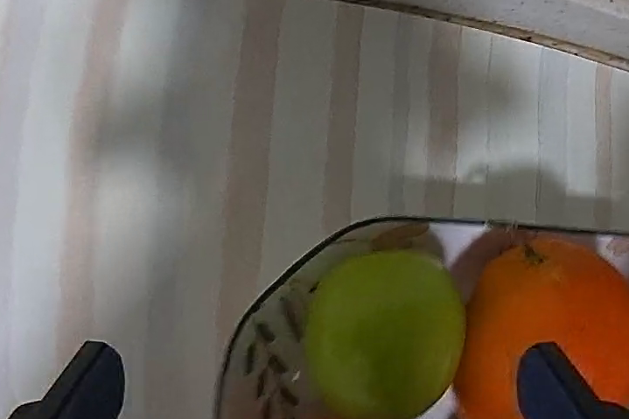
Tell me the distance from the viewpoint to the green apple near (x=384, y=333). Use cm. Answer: 15.3 cm.
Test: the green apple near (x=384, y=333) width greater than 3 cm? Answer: Yes.
